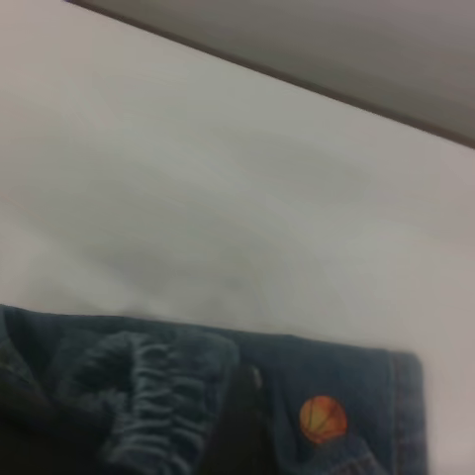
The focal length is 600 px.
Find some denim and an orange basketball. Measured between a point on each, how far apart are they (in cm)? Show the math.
Denim: pixel (375, 383), depth ≈ 36.7 cm
Orange basketball: pixel (322, 415), depth ≈ 36.2 cm
Difference across the image ≈ 3.8 cm
Depth difference = 36.7 − 36.2 = 0.5 cm
Distance = √(difference across the image² + depth difference²) = √(3.8² + 0.5²) = 3.8 cm
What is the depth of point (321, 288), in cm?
40.7
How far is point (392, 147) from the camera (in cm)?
44.0
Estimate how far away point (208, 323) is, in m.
0.415
